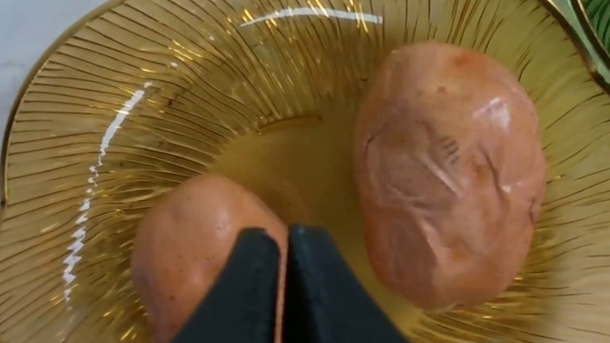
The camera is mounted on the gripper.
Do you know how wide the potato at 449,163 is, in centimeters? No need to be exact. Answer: About 6 cm, judging by the image.
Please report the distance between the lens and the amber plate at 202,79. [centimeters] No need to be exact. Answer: The camera is 28 cm from the amber plate at 202,79.
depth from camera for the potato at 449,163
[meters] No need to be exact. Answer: The potato at 449,163 sits about 0.22 m away.
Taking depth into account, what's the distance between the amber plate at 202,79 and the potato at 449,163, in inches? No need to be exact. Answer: Estimated: 4 in.
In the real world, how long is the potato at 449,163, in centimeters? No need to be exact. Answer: It comes to about 8 cm.
